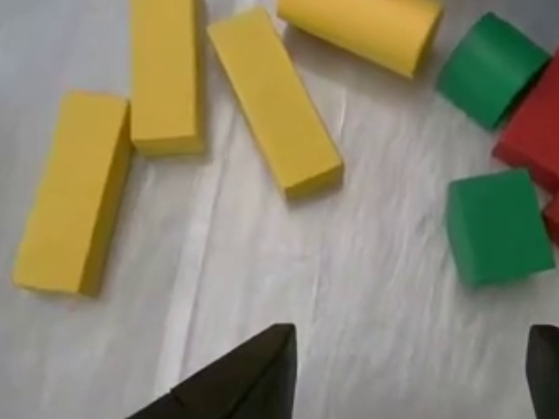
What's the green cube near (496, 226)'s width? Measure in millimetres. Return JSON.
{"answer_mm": 34}
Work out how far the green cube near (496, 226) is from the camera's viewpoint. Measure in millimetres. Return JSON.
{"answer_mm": 199}
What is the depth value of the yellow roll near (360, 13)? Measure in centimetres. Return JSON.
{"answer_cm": 21.1}
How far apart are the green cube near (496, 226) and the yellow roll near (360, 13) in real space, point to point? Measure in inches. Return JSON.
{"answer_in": 3.7}
